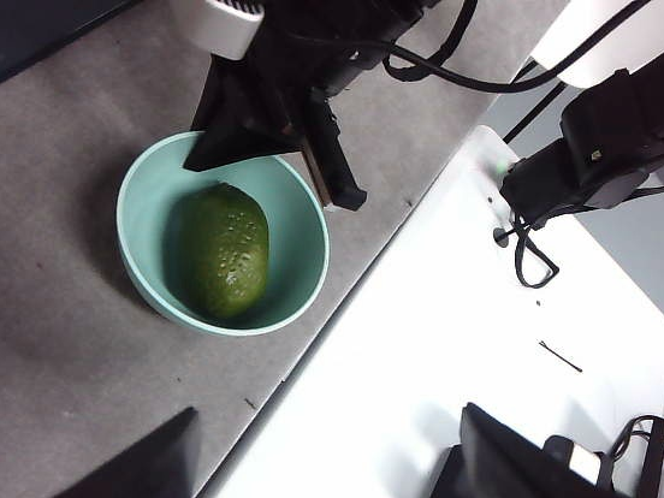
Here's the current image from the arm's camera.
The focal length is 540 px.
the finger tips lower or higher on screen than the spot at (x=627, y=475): higher
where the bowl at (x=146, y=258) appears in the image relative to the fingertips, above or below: above
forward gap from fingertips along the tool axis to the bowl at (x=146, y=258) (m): 0.20
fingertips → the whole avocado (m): 0.19
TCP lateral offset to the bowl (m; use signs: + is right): -0.11
